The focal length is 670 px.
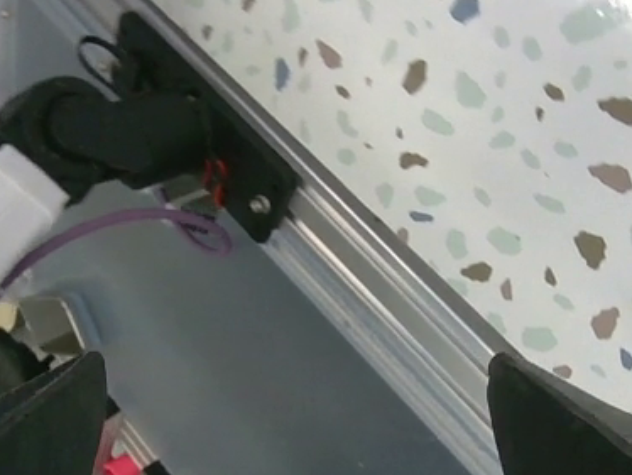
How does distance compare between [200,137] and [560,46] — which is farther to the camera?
[200,137]

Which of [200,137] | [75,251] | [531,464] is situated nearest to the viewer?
[531,464]

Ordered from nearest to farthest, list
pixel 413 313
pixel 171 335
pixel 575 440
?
pixel 575 440 → pixel 413 313 → pixel 171 335

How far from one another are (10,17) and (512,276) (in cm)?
54.3

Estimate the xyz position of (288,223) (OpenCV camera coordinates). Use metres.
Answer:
(-0.020, -0.009, 0.477)

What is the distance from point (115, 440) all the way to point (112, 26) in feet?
1.87

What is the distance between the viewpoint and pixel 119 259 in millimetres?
683

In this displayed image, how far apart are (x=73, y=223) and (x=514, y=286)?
20.26 inches

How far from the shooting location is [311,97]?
42.4 centimetres

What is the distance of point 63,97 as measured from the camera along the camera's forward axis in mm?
399

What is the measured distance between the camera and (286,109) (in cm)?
44.2

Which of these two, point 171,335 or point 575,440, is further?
point 171,335

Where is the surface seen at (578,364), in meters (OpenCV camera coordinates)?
(0.142, 0.069, 0.357)

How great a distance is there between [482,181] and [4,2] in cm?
51.9

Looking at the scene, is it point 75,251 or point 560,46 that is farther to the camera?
point 75,251

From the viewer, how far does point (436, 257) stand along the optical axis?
0.40m

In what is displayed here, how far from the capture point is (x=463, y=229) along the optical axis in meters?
0.38

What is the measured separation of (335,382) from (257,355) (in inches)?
3.59

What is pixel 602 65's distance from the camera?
298 millimetres

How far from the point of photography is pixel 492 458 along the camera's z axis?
417 mm

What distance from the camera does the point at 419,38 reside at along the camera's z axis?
35.7 centimetres

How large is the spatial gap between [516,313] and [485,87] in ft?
0.41

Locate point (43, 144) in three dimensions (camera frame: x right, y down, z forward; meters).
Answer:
(-0.158, -0.053, 0.385)
